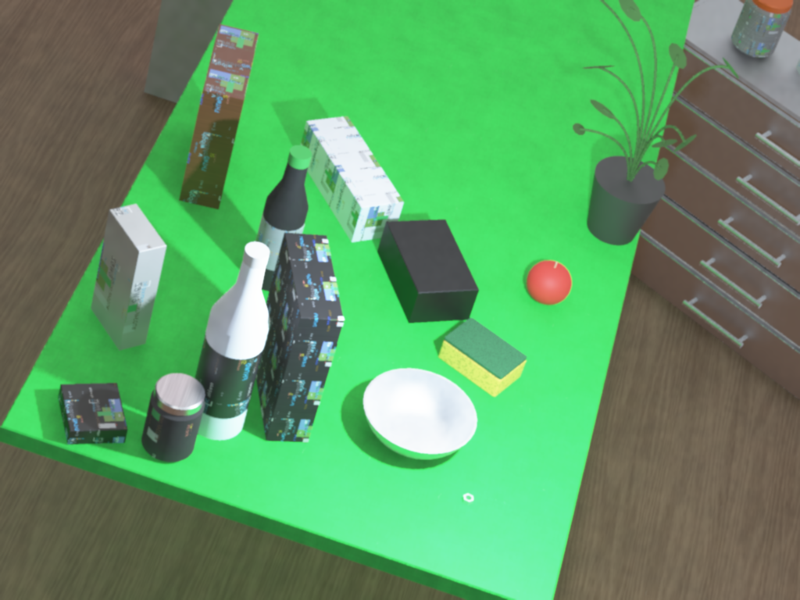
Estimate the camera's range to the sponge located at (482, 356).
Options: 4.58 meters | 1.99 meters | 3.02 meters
3.02 meters
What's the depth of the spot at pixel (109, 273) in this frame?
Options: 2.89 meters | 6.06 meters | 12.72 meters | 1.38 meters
2.89 meters
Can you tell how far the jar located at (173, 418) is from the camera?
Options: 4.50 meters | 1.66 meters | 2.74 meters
2.74 meters
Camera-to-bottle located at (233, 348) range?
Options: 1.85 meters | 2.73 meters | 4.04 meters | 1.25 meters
2.73 meters
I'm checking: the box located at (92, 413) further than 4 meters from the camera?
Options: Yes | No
No
